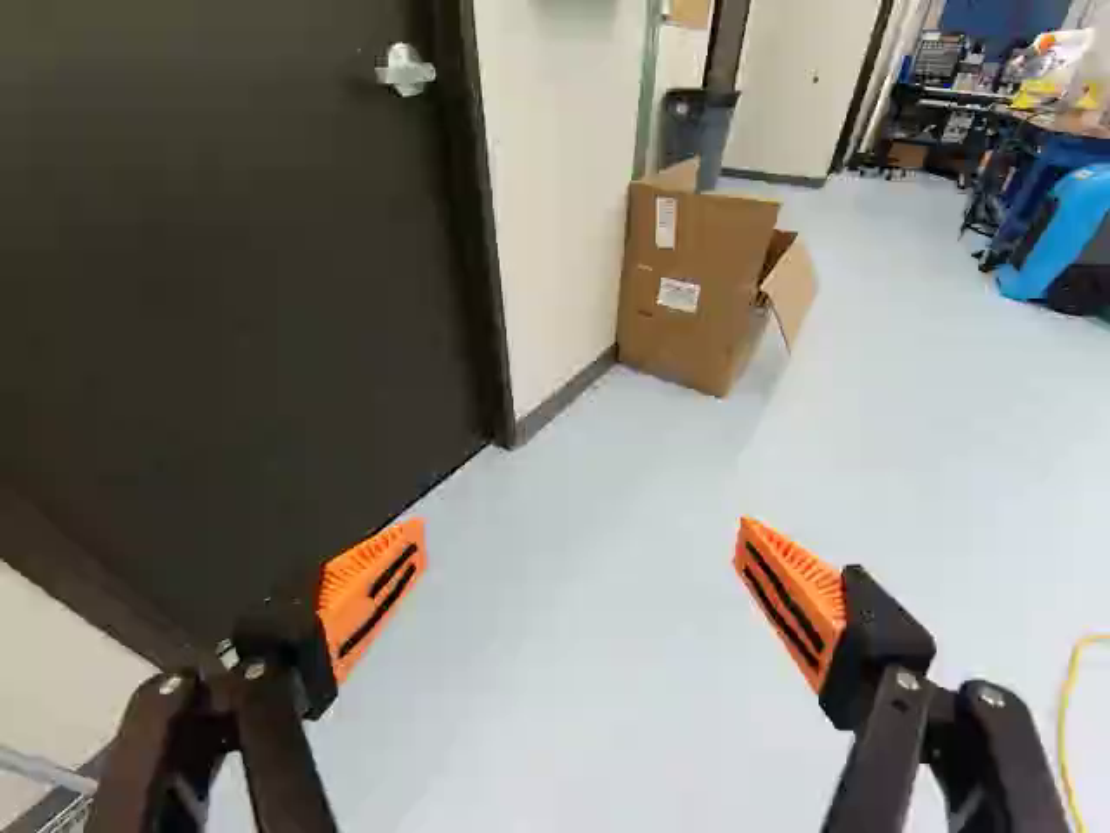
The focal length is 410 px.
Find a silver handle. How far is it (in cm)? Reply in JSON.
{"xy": [406, 73], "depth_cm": 67.7}
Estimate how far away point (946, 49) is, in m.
4.874
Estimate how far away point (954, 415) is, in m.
1.475
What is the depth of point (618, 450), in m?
1.291
